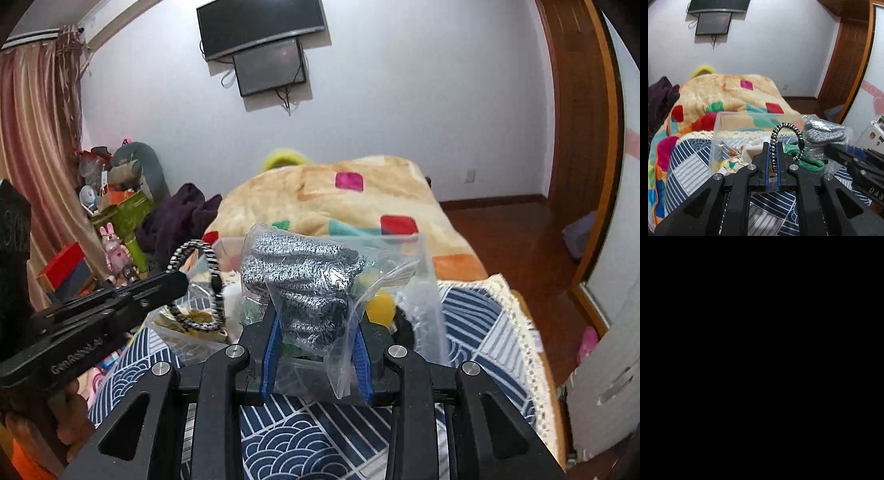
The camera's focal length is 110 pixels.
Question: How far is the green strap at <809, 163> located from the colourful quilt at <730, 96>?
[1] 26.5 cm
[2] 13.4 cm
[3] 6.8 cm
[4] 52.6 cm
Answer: 4

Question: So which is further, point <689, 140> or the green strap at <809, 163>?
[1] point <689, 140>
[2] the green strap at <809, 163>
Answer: 1

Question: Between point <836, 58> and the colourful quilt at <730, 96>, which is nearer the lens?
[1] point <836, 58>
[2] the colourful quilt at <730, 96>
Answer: 2

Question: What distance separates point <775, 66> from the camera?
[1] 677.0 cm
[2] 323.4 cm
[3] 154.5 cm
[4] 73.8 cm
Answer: 3

